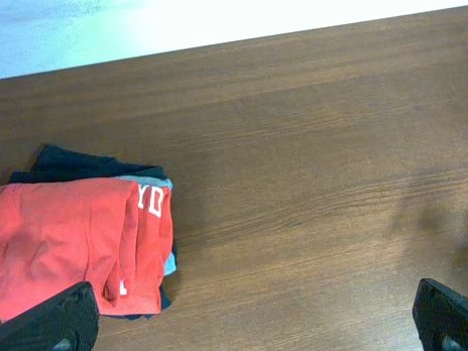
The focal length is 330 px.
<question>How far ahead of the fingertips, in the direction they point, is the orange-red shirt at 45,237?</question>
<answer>268 millimetres</answer>
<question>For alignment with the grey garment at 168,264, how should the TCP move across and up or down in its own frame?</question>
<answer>left: 128 millimetres, down: 241 millimetres</answer>
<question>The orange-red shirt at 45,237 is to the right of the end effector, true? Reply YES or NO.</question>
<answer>NO</answer>
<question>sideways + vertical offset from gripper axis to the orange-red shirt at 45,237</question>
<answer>left: 269 millimetres, down: 173 millimetres</answer>
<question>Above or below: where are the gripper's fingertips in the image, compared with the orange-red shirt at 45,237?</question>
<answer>below</answer>
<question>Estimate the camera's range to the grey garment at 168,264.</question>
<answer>469 millimetres</answer>
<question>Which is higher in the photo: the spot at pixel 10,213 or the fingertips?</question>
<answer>the spot at pixel 10,213</answer>
